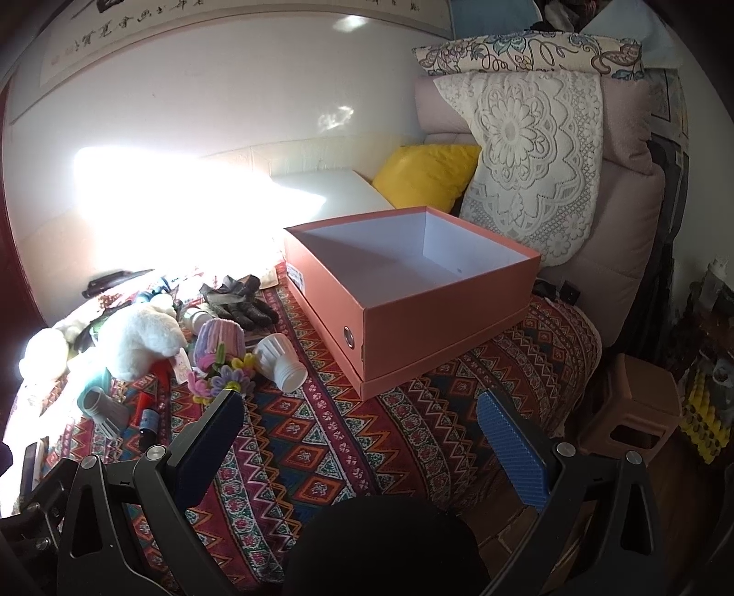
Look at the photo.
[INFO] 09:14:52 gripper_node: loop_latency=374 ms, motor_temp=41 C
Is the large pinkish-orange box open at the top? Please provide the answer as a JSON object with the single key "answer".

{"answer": "yes"}

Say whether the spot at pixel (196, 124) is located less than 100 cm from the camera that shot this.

yep

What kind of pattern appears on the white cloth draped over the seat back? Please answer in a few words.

A floral lace pattern

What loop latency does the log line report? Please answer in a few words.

374 ms

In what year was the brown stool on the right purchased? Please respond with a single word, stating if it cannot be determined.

Indeterminable

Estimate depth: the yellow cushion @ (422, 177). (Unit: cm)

79.3 cm

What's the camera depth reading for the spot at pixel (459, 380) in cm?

36.9 cm

